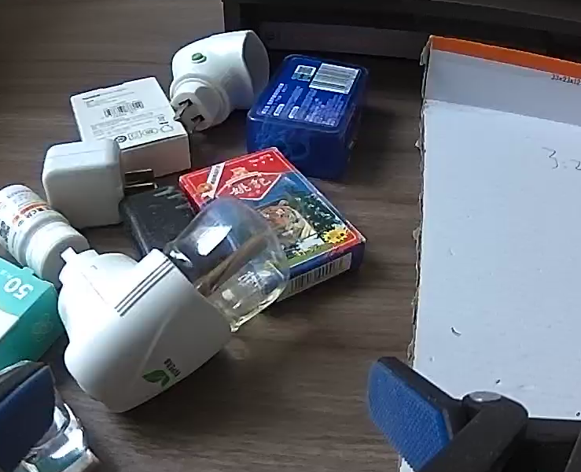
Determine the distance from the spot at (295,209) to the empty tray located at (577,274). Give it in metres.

I get 0.158m.

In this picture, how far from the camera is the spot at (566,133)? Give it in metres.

The spot at (566,133) sits about 0.385m away.

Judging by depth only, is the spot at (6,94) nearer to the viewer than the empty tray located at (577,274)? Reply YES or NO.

NO

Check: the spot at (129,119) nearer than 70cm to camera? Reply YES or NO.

YES

